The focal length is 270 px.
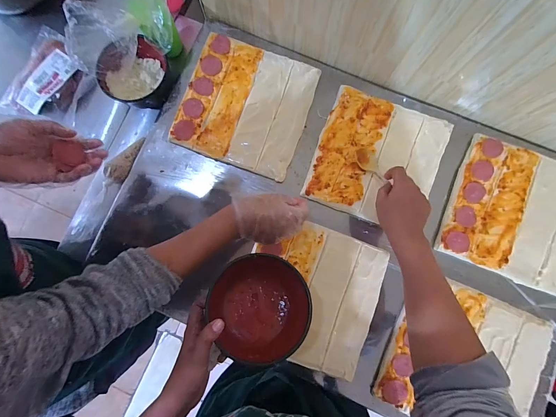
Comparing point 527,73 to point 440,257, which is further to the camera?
point 440,257

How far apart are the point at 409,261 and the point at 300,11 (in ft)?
1.536

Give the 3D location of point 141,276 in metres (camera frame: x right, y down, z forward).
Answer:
(-0.165, 0.082, 0.327)

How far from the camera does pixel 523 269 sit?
51.9 centimetres

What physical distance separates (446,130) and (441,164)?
67 mm

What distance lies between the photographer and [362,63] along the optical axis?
1.831ft

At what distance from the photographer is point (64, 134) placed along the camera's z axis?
412 mm

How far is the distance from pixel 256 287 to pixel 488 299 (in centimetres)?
43.8

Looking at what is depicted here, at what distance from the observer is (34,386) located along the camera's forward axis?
23.7 centimetres

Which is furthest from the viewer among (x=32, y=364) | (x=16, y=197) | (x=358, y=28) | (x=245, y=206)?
(x=16, y=197)

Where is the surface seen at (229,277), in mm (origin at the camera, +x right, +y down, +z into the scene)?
(-78, 110, 438)

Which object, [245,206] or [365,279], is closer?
[245,206]

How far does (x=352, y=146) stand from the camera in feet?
1.841

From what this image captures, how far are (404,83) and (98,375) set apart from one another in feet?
2.568

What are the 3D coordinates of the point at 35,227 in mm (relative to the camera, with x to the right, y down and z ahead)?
(-1309, 104, 1467)

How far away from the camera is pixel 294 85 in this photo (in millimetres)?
570

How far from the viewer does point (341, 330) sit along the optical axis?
50.5 centimetres

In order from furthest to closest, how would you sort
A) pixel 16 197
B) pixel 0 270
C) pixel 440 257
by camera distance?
pixel 16 197, pixel 440 257, pixel 0 270

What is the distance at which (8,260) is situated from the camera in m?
0.281

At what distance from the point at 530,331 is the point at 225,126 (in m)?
0.689

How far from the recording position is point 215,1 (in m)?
0.563

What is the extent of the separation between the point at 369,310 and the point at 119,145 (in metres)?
0.617

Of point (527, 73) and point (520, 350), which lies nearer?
point (527, 73)
